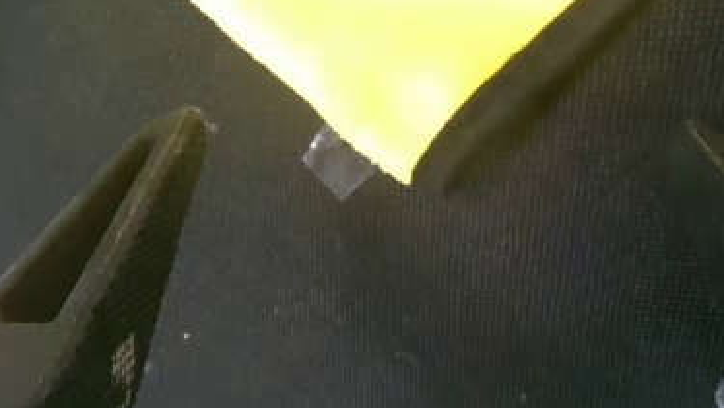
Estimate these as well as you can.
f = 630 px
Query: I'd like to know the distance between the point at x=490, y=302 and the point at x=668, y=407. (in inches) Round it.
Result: 2 in
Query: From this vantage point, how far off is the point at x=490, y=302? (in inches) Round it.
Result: 7 in
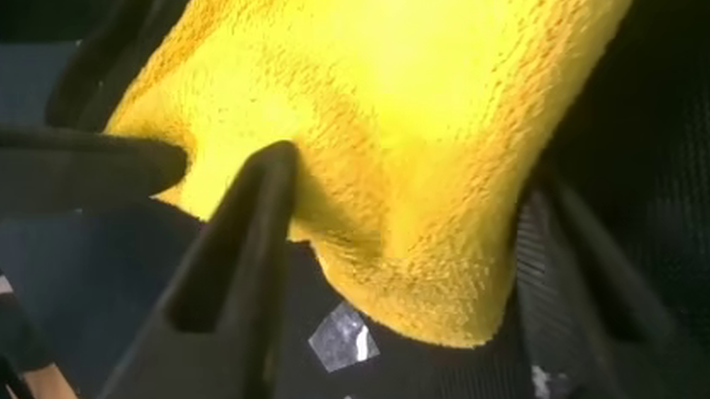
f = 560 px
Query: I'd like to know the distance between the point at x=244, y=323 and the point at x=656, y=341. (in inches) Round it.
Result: 2 in
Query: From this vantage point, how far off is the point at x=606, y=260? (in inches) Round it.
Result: 4 in
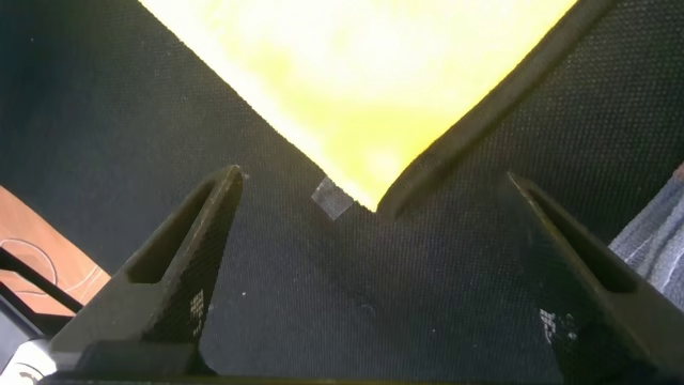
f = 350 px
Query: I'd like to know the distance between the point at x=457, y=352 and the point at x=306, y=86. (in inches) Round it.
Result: 6 in
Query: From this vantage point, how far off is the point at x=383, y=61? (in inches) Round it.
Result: 6 in
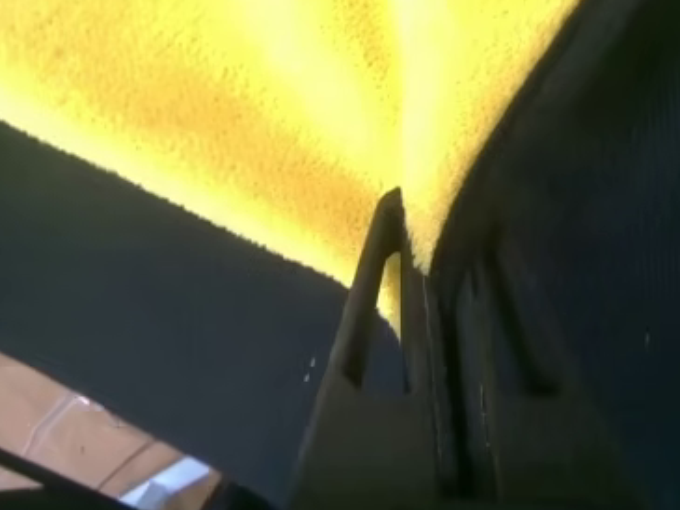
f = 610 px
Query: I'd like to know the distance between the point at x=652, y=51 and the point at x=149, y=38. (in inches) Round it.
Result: 5 in
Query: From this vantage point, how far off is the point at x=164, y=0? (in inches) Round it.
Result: 6 in
